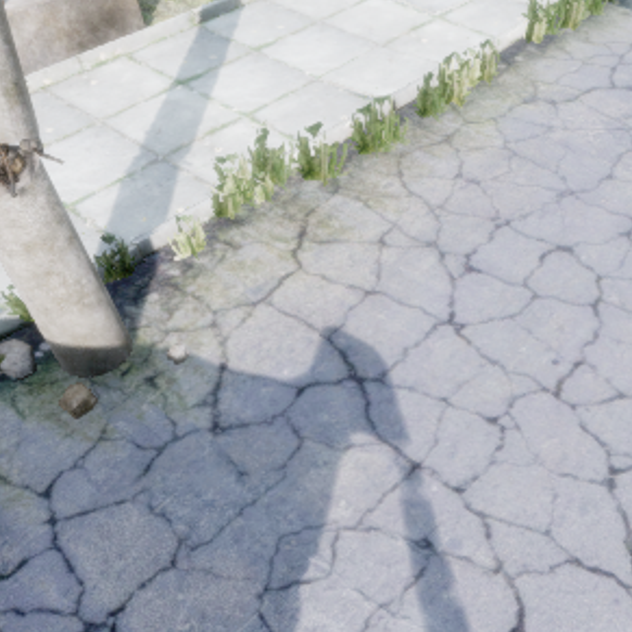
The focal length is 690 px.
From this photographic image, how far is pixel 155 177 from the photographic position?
686 cm

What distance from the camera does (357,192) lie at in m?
6.39

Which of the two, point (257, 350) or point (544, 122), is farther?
point (544, 122)

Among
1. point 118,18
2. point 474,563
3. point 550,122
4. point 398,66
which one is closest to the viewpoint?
point 474,563

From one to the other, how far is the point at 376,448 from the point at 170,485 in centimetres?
127

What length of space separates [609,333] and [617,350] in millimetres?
180

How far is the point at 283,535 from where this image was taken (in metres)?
3.96

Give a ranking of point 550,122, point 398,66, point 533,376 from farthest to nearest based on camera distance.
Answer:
point 398,66
point 550,122
point 533,376

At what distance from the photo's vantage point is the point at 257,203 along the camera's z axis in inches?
251

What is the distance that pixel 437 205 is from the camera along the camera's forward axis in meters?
6.14

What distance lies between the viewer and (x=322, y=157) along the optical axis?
6440 mm

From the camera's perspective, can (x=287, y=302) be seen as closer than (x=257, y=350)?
No

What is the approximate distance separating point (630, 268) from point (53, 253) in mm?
4049

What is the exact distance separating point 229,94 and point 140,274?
2.84 meters

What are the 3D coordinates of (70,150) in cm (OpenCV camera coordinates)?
(-219, -145, 731)

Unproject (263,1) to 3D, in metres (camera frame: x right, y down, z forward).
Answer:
(-0.52, -3.78, 9.56)

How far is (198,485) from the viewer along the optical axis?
4.30 metres

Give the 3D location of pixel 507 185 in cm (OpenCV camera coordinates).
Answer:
(173, -114, 625)

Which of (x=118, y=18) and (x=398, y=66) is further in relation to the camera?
(x=118, y=18)

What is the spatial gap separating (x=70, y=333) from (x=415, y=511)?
2.49 meters

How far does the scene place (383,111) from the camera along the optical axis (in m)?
7.23

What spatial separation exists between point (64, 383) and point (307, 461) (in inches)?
72.2

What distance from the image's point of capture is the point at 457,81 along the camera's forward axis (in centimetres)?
728
